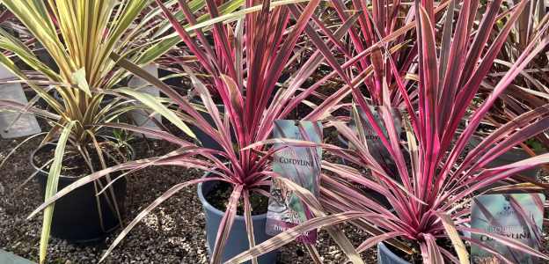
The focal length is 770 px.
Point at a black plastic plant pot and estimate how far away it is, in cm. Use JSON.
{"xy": [83, 207], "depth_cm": 135.6}
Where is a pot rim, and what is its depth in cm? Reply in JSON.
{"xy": [61, 175], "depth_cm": 134.3}
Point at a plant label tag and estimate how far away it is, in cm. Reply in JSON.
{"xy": [296, 172], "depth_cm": 113.2}
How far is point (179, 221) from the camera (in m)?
1.46
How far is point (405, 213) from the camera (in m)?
1.11
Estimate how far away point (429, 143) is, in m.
1.07
